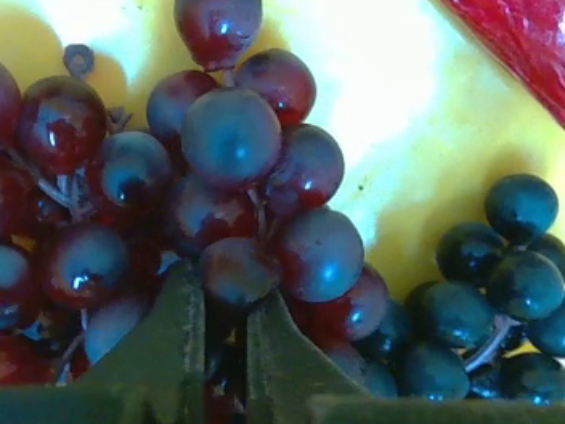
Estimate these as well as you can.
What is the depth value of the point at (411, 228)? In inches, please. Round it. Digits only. 7
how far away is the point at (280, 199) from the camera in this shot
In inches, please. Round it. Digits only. 5
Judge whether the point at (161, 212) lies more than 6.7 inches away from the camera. nope
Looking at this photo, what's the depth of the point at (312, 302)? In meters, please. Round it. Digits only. 0.13
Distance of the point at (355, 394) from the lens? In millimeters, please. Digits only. 79
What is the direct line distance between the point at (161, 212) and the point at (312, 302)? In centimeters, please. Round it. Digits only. 4
